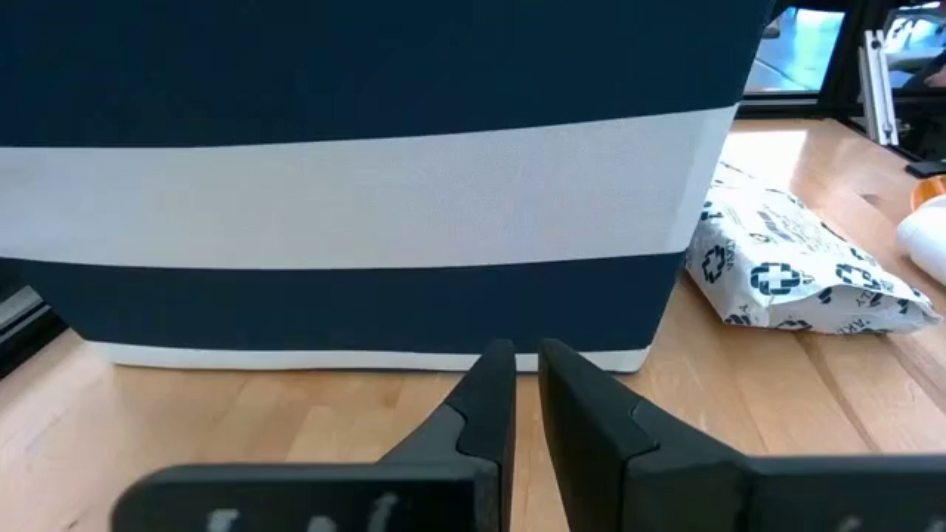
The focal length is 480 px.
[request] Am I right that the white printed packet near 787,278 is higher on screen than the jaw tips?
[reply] Yes.
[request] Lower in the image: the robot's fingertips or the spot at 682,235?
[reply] The robot's fingertips are lower in the image.
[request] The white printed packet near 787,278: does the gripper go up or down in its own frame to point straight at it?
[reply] It's down in the gripper's frame.
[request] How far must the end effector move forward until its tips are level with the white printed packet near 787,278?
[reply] It's 0.147 m.
